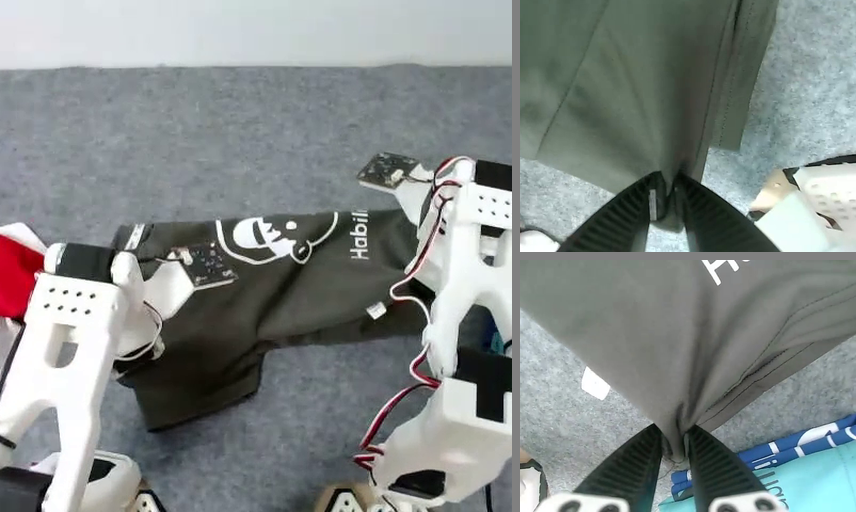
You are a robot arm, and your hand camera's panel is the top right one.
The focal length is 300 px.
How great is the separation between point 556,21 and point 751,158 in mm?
143

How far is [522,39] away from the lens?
0.15 metres

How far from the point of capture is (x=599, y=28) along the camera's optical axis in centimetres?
15.0

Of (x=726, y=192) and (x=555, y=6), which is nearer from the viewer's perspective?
(x=555, y=6)

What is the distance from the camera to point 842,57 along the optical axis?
17.9cm

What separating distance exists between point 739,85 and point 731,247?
0.11m

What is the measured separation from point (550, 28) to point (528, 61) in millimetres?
21

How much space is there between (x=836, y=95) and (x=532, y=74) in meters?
0.18

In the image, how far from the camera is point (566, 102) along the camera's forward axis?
163 mm

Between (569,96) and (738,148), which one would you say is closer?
(569,96)

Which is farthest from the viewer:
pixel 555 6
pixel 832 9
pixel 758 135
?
pixel 758 135

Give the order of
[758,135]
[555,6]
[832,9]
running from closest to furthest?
[555,6]
[832,9]
[758,135]

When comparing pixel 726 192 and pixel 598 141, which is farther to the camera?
pixel 726 192

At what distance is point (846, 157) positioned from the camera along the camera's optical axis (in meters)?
0.21

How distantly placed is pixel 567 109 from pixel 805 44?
140 mm

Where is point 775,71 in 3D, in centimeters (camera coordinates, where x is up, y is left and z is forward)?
(3.3, -5.2, 17.8)

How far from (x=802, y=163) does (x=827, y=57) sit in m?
0.07

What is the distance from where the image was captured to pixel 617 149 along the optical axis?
0.17 metres

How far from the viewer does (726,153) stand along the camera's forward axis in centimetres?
20.1

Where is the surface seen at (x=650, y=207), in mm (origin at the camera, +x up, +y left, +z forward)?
(-32, 15, 115)

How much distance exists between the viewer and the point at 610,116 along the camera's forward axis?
0.554 feet

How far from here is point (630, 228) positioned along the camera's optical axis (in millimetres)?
96

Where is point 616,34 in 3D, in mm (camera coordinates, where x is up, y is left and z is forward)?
(46, 36, 150)
